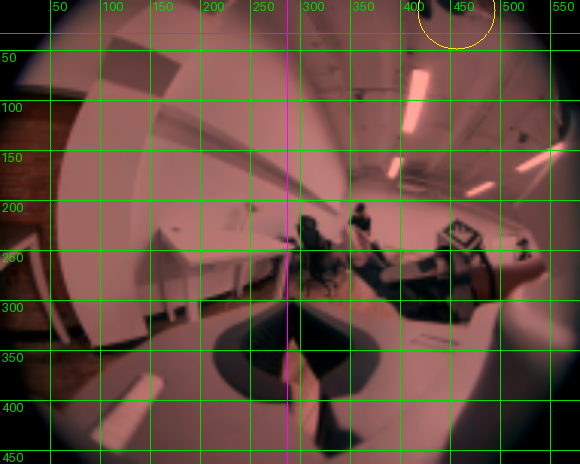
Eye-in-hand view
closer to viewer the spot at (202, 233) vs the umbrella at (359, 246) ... The umbrella at (359, 246).
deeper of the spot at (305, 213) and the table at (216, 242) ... The spot at (305, 213).
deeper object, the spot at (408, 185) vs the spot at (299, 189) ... The spot at (408, 185).
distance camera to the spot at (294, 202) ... 2.10 meters.
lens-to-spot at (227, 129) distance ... 0.79 meters.
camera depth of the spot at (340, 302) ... 1.66 meters.
